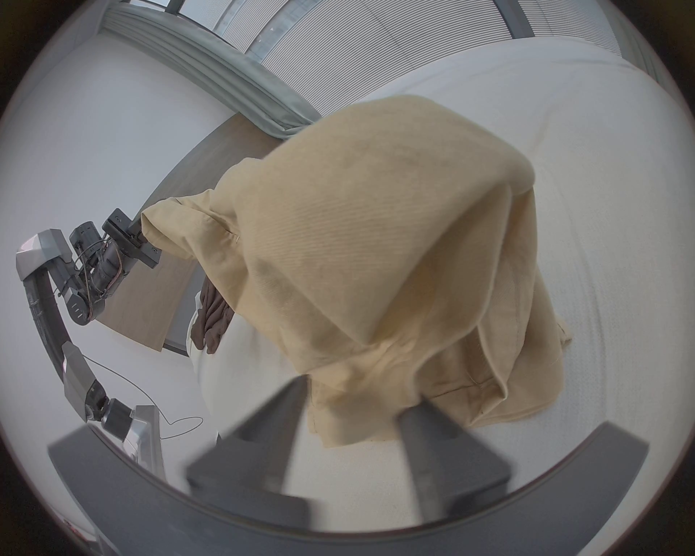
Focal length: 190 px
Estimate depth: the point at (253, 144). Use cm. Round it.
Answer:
96
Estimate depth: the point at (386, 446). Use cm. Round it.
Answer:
10
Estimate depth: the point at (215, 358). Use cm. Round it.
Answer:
35
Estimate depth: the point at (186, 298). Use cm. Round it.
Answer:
70
